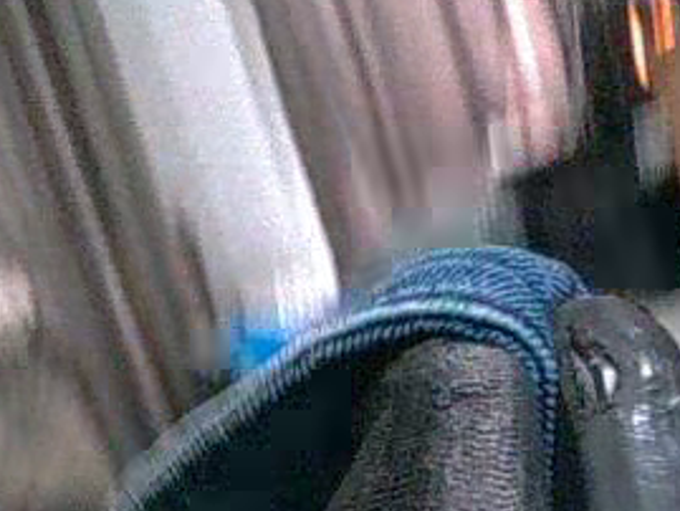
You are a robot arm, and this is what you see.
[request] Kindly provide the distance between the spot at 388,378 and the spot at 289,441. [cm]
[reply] 1.3 cm.
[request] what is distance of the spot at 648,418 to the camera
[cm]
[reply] 7.1 cm.
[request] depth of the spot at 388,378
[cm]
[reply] 8.1 cm.
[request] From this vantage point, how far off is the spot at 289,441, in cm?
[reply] 9.0 cm.
